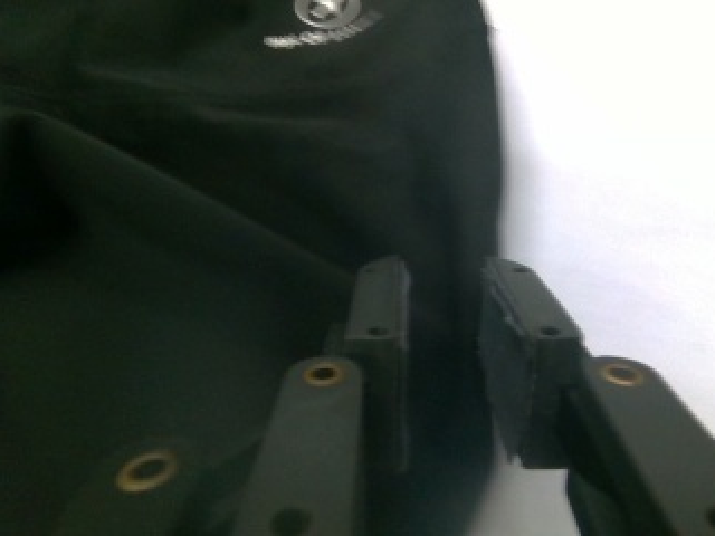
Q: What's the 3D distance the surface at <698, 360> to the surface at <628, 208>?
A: 4.8cm
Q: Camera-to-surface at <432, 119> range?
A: 16.2cm
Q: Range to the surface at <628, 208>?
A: 13.7cm
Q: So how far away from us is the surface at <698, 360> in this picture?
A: 11.3cm
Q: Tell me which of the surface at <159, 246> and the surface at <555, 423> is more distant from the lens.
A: the surface at <159, 246>
